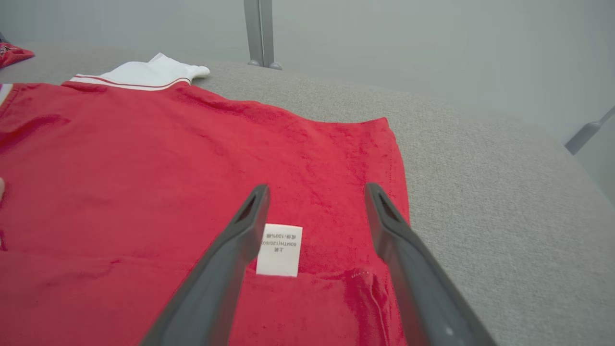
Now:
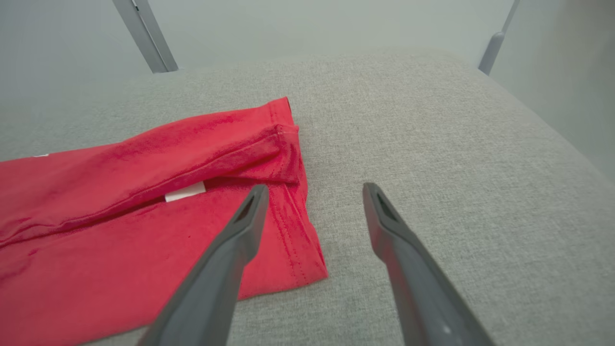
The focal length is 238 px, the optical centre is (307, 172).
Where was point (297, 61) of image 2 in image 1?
[404, 99]
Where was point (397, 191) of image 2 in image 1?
[493, 267]
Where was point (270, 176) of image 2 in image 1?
hidden
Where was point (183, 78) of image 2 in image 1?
[296, 83]
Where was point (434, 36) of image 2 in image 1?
[528, 105]
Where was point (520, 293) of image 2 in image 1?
out of view
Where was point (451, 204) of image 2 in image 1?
[542, 299]
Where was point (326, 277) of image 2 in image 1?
hidden
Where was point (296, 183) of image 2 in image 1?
hidden
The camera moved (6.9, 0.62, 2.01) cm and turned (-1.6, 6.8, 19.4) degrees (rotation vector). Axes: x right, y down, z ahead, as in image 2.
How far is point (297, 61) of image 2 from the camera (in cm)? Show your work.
In image 1: (404, 99)
Lens distortion: small
Corrected for the turn = (404, 99) rotated by (1.6, -6.8, -19.4) degrees = (344, 71)
Shift in x = 344 - 297 = 47 px
Pixels from centre = 344 - 307 = 37 px
Depth = (focal length × move right - pixels from centre × move ahead) / shift = (238 × 6.9 - 37 × 2.01) / 47 = (1642.2 - 74.37) / 47 = 1567.83 / 47 = 33.4 cm
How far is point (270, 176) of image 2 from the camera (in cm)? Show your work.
In image 1: hidden, so can't triangulate
Depth ≈ 15.9 cm
